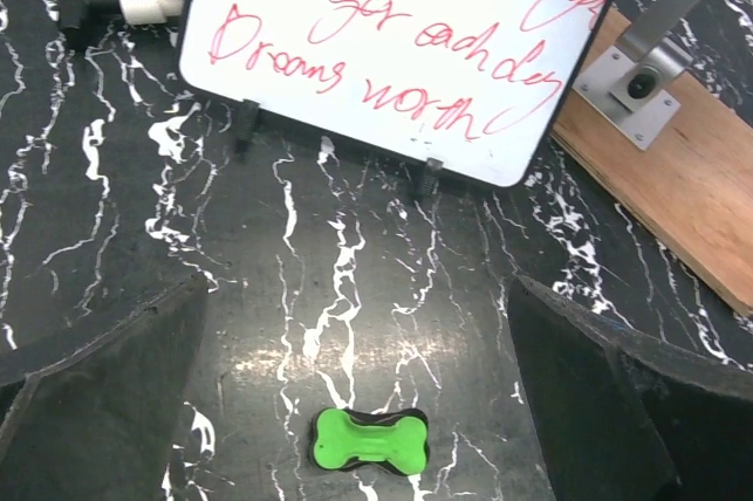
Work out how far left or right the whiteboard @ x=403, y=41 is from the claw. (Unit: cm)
Right: 3.3 cm.
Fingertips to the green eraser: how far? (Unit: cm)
~20.3 cm.
